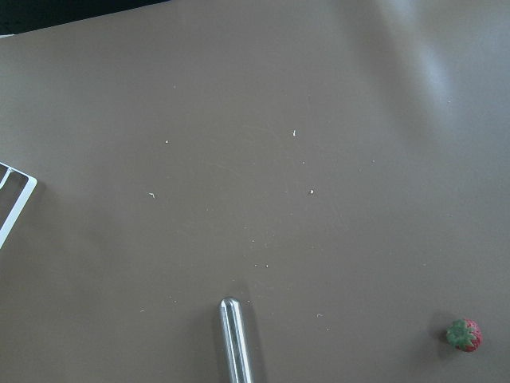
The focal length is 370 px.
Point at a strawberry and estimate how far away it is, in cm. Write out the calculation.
Pixel: (464, 337)
Endpoints: (456, 348), (473, 321)
Apparent size = √((473 − 456)² + (348 − 321)²) = 32 px
True size ≈ 3.2 cm
Distance from the camera = focal length × true size / apparent size = 370 × 3.2 / 32 = 37.0 cm
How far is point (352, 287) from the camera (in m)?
0.400
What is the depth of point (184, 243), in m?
0.404
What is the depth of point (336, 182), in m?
0.421
